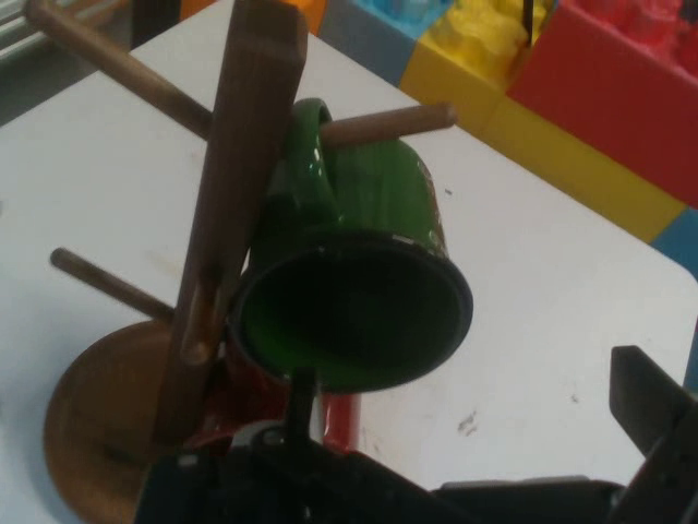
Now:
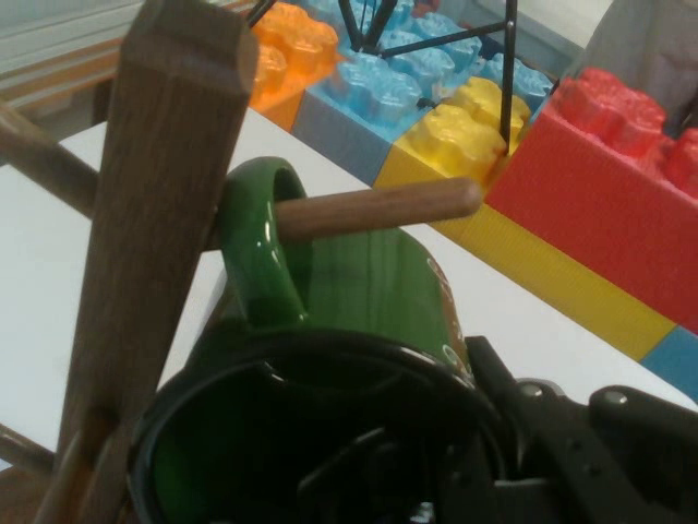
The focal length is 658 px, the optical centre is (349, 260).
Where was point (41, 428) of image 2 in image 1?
hidden
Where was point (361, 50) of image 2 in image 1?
out of view
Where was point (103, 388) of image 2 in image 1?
[212, 253]
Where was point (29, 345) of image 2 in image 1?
[118, 238]
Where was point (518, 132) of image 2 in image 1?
[541, 21]
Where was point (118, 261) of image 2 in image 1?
[224, 168]
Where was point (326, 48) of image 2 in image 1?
out of view
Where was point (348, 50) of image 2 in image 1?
out of view
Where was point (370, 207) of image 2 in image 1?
[383, 127]
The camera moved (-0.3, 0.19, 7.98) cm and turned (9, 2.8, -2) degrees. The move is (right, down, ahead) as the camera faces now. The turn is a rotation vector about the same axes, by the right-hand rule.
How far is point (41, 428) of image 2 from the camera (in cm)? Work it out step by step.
In image 1: hidden, so can't triangulate
Depth by eye: about 38.5 cm
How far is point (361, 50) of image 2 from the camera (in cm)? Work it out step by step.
In image 1: out of view, so can't triangulate
Depth by eye: about 99.4 cm
